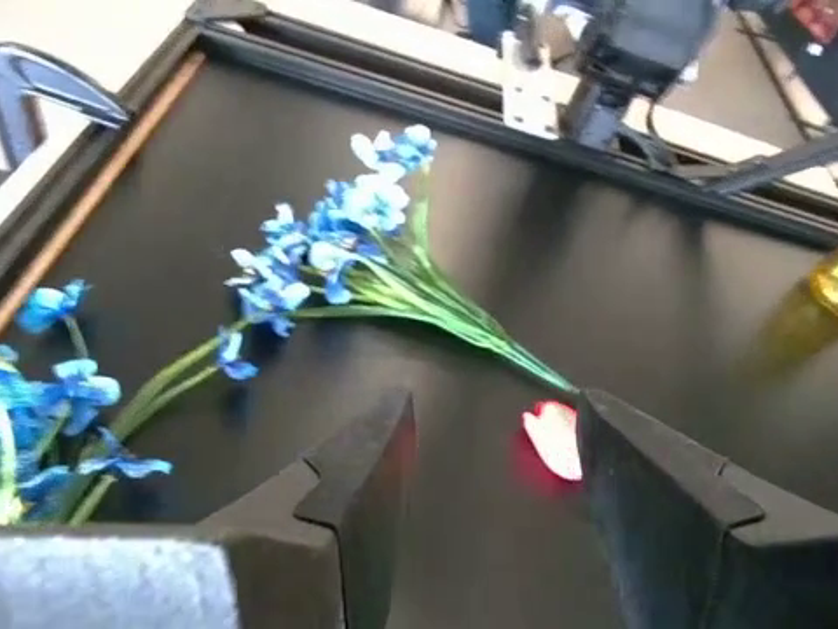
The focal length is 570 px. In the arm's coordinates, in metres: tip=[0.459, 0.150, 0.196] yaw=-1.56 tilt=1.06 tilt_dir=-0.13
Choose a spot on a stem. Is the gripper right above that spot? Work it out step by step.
Stem: at (68, 320)
Spot straight below the gripper: below the picture
Gap right in the picture ≈ -0.176 m
Gap up in the picture ≈ 0.140 m
Picture right, in the arm's axes = (cos(yaw), sin(yaw)) = (cos(-1.56), sin(-1.56)) = (0.011, -1.000)
Picture up, in the arm's axes = (-sin(yaw), cos(yaw)) = (1.000, 0.011)
Move = gap right × picture right + gap up × picture up = -0.176 × (0.011, -1.000) + 0.140 × (1.000, 0.011) = (0.138, 0.178) m
New position = tip + move = (0.459, 0.150) + (0.138, 0.178) = (0.597, 0.328) m
Length of the move = √(0.138² + 0.178²) = 0.225 m
Lined up (within 0.02 m)? 0.225 ≥ 0.02, so no
